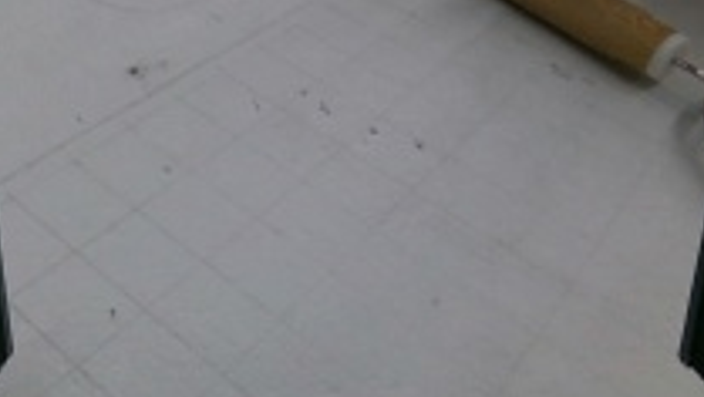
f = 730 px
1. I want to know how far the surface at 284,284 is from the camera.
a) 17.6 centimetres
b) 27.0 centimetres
a
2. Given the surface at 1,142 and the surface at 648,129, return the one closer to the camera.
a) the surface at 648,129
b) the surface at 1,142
b
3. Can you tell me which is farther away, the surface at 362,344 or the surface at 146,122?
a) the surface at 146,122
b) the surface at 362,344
a
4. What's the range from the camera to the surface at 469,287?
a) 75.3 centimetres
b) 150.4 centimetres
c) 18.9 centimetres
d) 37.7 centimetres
c
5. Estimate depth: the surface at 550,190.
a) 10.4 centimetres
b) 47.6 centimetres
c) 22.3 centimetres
c
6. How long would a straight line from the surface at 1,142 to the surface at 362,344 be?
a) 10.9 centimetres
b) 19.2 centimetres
a
